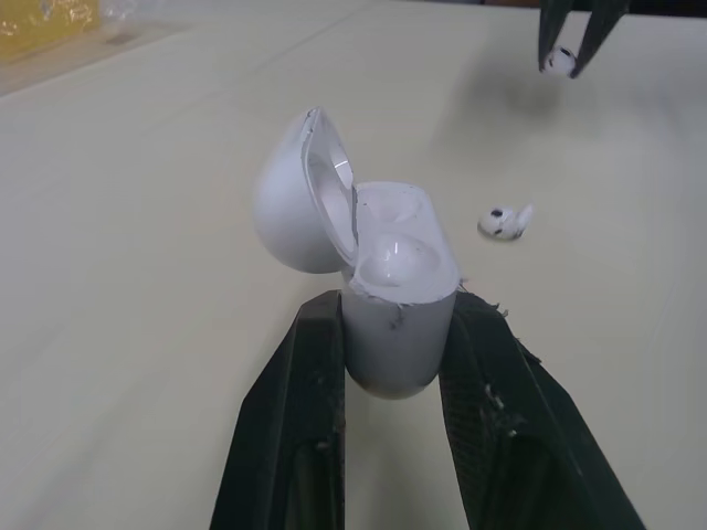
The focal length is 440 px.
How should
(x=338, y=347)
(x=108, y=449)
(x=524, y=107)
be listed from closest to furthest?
(x=338, y=347), (x=108, y=449), (x=524, y=107)

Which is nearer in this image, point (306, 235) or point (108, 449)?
point (306, 235)

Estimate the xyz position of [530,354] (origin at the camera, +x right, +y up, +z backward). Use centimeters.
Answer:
(2.8, -1.4, -6.9)

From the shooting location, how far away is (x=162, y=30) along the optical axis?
50.1 centimetres

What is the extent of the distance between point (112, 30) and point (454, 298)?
57.9cm

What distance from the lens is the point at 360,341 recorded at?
77 mm

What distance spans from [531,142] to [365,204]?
0.782ft

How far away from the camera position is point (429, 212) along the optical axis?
0.095 metres

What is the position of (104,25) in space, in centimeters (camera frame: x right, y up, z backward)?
(-28.8, 27.7, -49.3)

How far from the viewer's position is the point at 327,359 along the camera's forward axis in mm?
67

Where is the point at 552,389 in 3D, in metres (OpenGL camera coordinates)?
(0.030, -0.019, -0.065)

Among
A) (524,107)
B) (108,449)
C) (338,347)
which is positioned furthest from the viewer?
(524,107)

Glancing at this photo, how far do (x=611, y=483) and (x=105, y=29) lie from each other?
617mm

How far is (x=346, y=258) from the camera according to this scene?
0.250ft

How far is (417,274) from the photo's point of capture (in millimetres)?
75

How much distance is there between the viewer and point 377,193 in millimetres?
100

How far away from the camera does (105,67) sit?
1.365 feet

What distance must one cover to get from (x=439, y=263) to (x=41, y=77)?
1.545 feet

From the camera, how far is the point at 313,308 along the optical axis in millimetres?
81

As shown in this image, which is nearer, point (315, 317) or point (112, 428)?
point (315, 317)

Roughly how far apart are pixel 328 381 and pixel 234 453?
0.053ft

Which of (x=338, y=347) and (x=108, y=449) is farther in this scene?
(x=108, y=449)
